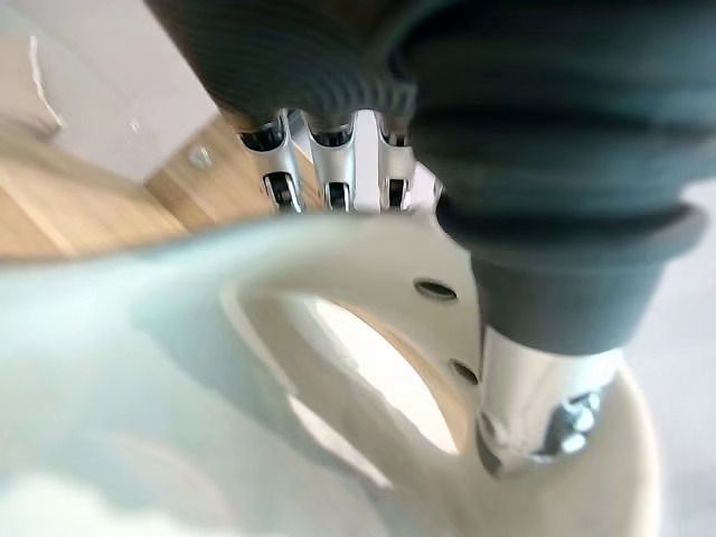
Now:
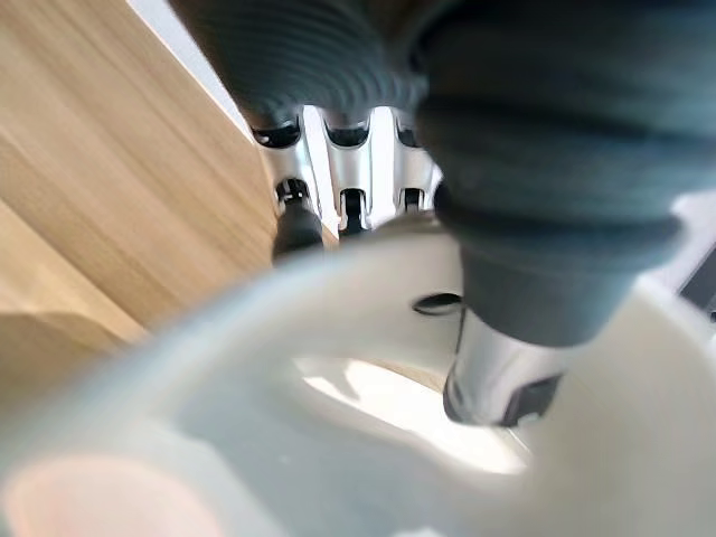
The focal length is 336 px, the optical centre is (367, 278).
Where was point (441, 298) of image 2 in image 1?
on the gripper
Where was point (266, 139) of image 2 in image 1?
on the gripper
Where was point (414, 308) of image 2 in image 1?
on the gripper
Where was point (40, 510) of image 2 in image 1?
out of view
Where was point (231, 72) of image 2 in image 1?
on the gripper
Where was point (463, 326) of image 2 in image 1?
on the gripper
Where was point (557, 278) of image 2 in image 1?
on the gripper
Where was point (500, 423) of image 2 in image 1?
on the gripper
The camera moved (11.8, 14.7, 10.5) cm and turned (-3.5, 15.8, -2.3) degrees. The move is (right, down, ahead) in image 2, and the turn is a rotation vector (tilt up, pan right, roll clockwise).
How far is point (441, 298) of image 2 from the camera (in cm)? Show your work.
Same point in image 1: it moves with the camera, so can't triangulate
Estimated depth ~ 8.1 cm
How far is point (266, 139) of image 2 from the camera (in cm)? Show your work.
Same point in image 1: it moves with the camera, so can't triangulate
Estimated depth ~ 10.3 cm
